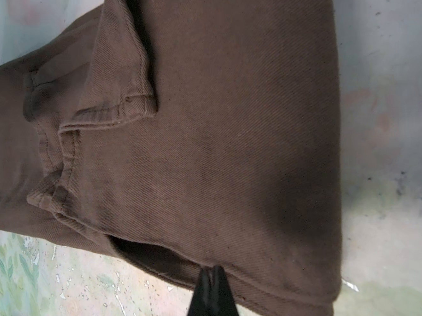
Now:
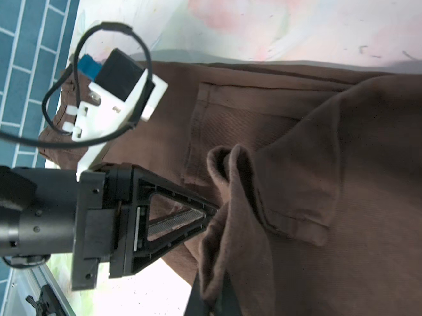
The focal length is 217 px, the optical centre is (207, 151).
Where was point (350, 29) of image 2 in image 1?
out of view
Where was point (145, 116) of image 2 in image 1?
moved
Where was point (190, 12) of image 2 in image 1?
[13, 20]
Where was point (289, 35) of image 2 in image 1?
[70, 0]
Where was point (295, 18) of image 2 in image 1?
out of view
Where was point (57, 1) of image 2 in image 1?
out of view
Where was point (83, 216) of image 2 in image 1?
out of view
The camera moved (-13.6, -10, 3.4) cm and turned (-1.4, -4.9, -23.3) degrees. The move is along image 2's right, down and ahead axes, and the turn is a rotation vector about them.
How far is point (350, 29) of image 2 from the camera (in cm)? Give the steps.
In image 1: out of view, so can't triangulate
Depth by eye ≈ 18.1 cm
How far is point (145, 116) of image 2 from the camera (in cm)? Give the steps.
In image 1: it moved, so can't triangulate
Depth by eye ≈ 16.5 cm
